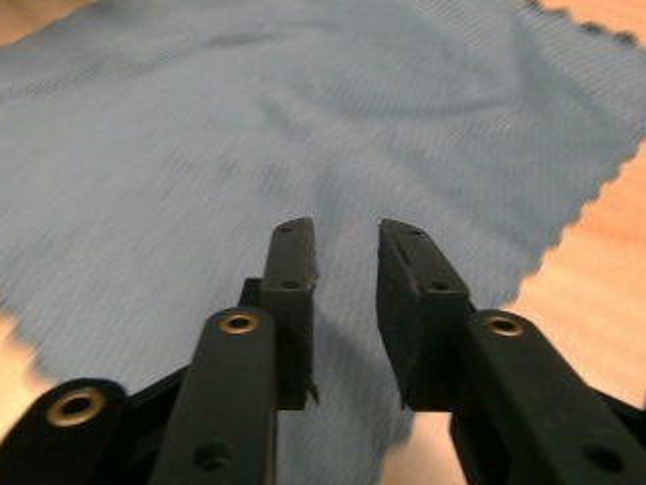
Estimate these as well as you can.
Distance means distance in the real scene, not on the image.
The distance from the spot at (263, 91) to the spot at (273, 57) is 2.4 centimeters.
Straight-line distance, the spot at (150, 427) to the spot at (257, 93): 14.8 centimeters.
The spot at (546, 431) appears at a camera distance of 5.0 centimeters.
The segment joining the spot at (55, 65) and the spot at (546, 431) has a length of 22.5 centimeters.
